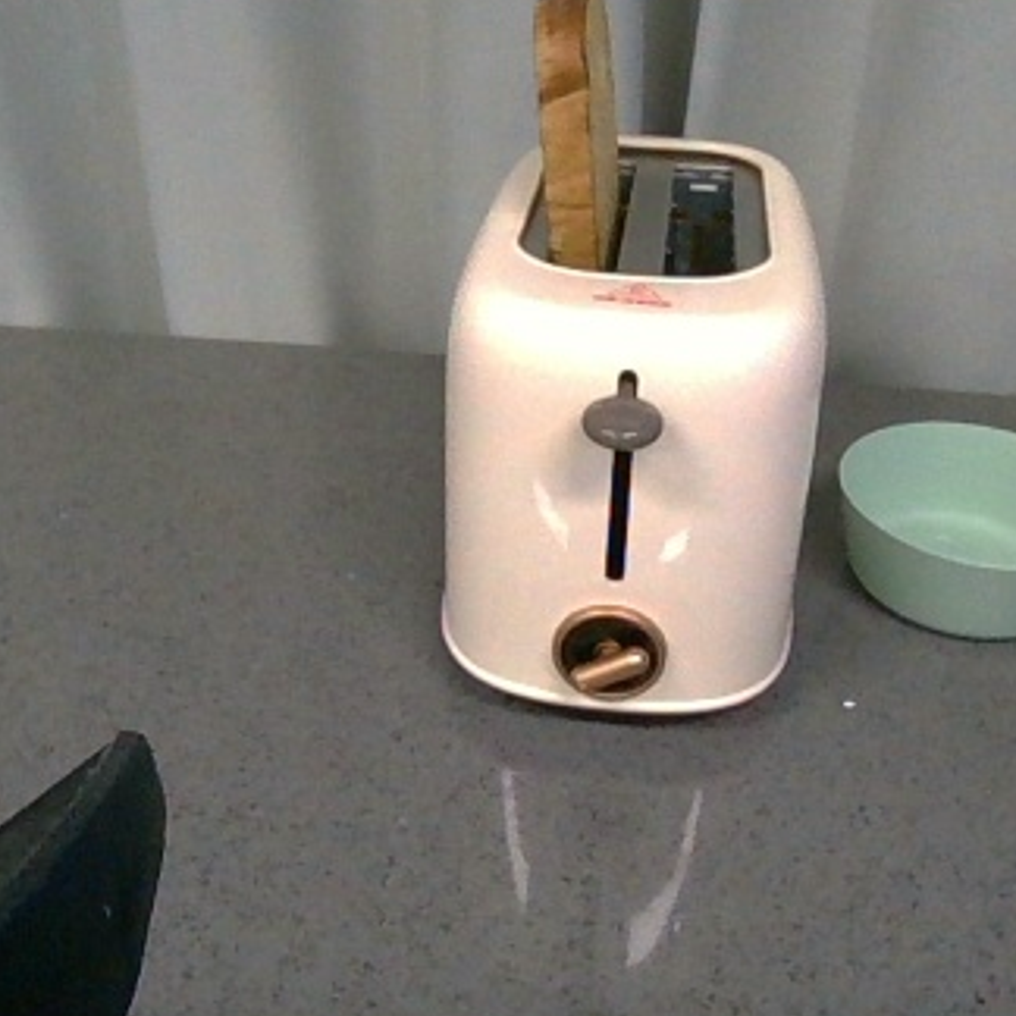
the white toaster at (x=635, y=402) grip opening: 0.120 meters
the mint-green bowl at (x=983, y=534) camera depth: 0.579 meters
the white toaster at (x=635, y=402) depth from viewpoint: 0.371 meters
